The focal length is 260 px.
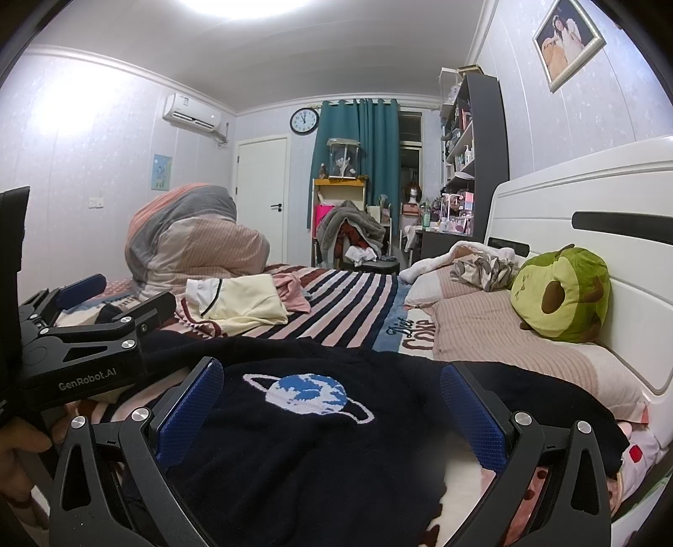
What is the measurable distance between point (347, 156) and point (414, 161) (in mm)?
878

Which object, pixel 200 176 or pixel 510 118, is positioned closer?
pixel 510 118

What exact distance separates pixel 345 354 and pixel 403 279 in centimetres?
84.7

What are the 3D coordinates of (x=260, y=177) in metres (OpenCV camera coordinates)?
(-1.006, -1.563, 3.372)

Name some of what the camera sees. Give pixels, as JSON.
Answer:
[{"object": "white headboard", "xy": [589, 211]}, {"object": "green avocado plush toy", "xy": [563, 294]}]

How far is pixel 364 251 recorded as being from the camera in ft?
7.303

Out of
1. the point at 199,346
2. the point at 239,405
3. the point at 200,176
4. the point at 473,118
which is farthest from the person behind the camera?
the point at 200,176

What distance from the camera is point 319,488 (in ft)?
0.763

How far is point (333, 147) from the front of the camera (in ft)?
9.271

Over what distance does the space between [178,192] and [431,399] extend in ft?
3.968

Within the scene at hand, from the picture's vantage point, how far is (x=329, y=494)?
0.734 ft

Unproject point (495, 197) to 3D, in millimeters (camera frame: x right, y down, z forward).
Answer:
(984, -529, 1248)

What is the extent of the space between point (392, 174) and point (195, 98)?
2.719 metres

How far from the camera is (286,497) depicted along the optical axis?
0.713 ft

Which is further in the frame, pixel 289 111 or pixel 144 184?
pixel 289 111

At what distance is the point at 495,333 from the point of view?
0.525m

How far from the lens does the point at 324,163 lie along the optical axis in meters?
2.973

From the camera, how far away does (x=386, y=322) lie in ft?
2.642
